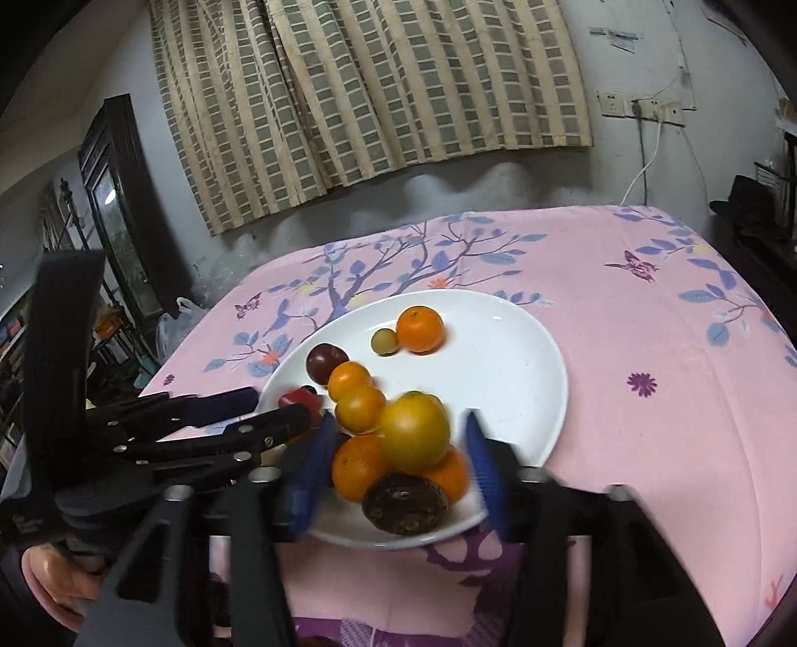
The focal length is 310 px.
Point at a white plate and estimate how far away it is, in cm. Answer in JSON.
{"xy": [513, 369], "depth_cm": 23.5}
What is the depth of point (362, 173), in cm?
76.4
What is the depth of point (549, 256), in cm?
36.0
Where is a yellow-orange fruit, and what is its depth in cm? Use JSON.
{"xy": [415, 432], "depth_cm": 14.5}
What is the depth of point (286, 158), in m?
0.75
